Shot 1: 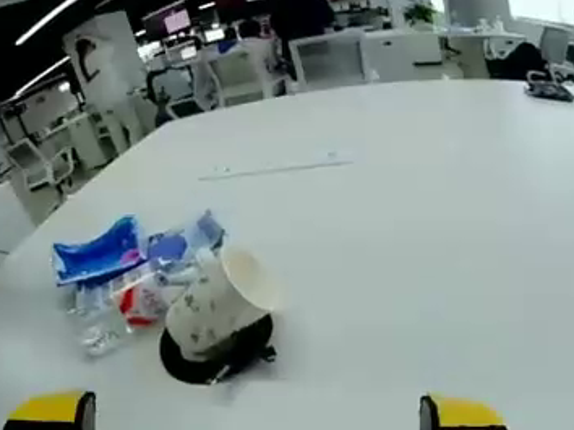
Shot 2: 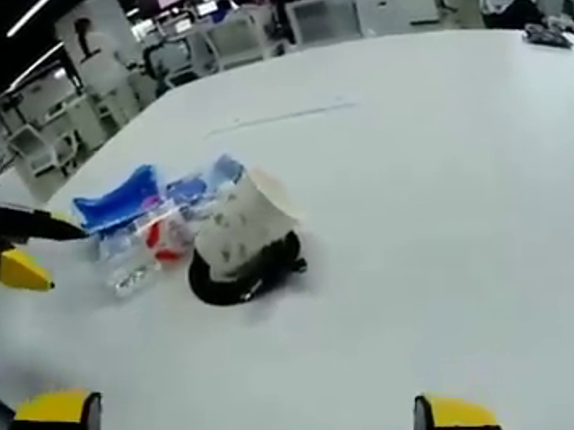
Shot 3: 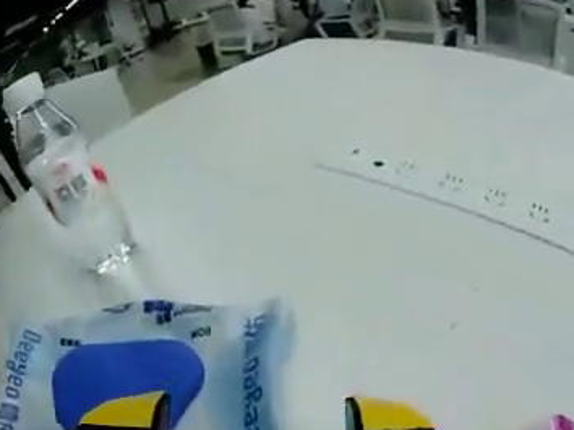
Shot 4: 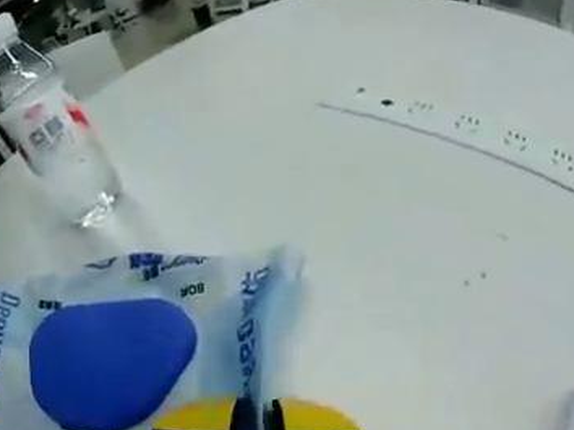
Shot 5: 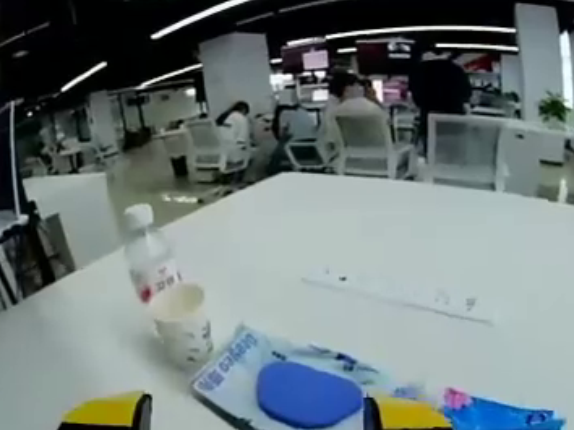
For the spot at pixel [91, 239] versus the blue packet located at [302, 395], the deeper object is the spot at pixel [91, 239].
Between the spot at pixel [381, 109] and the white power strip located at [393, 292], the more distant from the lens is the spot at pixel [381, 109].
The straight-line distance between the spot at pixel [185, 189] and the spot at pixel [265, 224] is 3666 millimetres.
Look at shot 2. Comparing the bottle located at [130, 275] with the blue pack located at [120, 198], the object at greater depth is the blue pack.
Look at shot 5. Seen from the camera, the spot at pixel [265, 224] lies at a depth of 762 millimetres.
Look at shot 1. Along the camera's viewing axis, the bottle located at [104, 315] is 338 millimetres out.
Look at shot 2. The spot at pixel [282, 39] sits 2682 millimetres from the camera.
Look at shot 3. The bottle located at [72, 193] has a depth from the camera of 212 millimetres.
